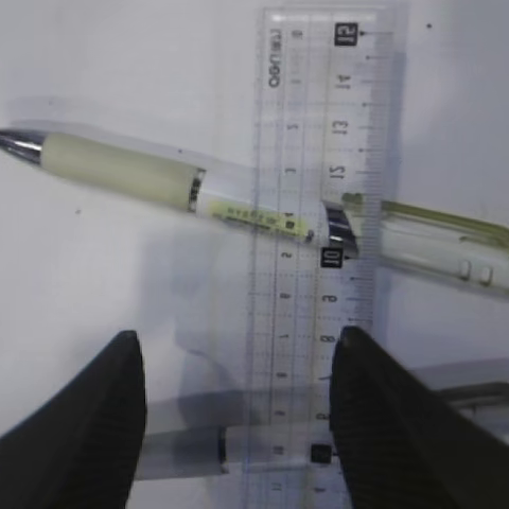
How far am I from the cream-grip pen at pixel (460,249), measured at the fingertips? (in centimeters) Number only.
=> 5.8
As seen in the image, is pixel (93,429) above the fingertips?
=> no
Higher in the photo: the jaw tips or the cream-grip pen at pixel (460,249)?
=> the cream-grip pen at pixel (460,249)
